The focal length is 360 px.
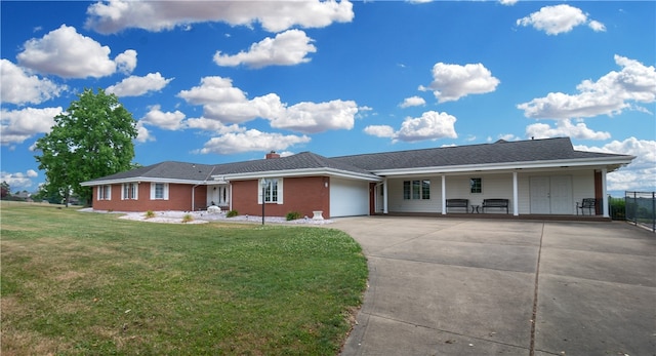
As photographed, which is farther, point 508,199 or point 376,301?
point 508,199

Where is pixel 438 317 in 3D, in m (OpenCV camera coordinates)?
(1.41, 1.79, 4.63)

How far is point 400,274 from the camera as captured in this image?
648 cm

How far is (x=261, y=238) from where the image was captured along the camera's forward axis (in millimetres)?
10453

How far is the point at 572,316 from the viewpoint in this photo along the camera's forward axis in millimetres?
4566

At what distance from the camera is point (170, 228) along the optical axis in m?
14.3

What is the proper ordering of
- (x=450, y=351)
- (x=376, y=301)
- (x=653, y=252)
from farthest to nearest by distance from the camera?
(x=653, y=252), (x=376, y=301), (x=450, y=351)

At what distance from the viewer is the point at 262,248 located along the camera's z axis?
28.4 ft

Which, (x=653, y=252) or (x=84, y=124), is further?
(x=84, y=124)

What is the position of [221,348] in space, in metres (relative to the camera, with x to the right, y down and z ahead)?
(-1.13, 1.82, 3.85)

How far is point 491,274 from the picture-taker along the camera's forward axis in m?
6.43

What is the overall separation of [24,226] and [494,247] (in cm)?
1594

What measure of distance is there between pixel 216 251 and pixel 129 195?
23582 mm

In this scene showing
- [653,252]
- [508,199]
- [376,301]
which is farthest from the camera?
[508,199]

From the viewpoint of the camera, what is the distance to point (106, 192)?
102 ft

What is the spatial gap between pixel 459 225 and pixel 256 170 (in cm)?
1153

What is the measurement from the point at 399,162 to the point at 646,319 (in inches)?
750

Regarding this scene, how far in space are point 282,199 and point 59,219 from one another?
1080cm

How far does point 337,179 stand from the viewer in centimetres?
1983

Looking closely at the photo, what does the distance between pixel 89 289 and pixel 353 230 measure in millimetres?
8671

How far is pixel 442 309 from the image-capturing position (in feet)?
16.0

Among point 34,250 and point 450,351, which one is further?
point 34,250

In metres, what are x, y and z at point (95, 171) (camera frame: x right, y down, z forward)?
(-23.15, -0.61, 35.97)
